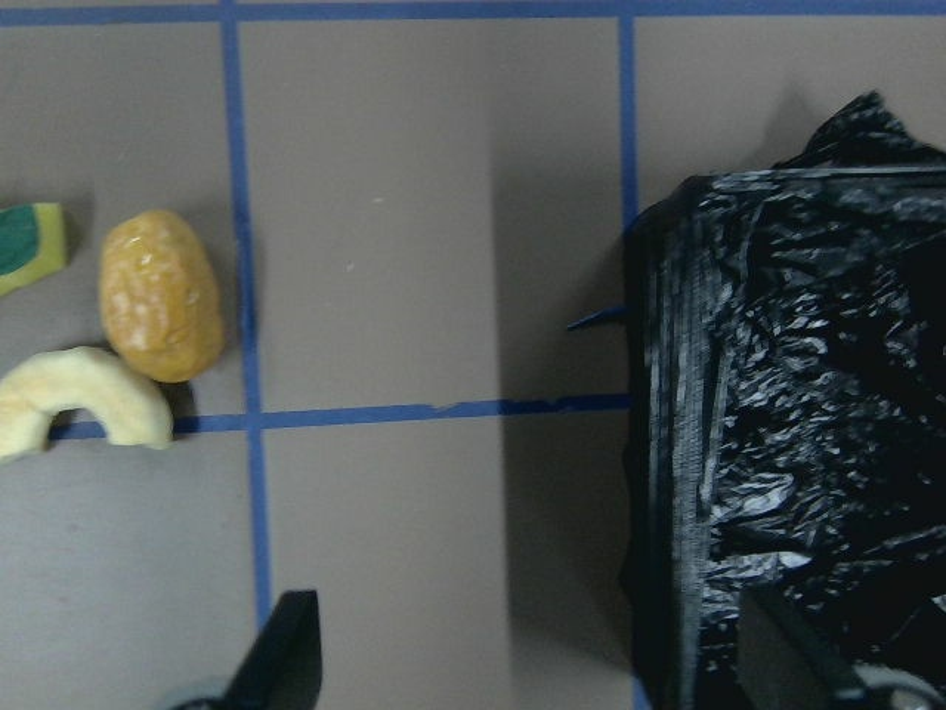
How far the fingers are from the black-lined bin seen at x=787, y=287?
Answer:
Straight-line range from the fingertips to the black-lined bin seen at x=787, y=287: 28.0 centimetres.
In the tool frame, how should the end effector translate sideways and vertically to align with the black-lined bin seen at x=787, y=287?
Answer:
The alignment correction needed for the black-lined bin seen at x=787, y=287 in gripper coordinates is 15.5 centimetres to the right and 7.3 centimetres up.
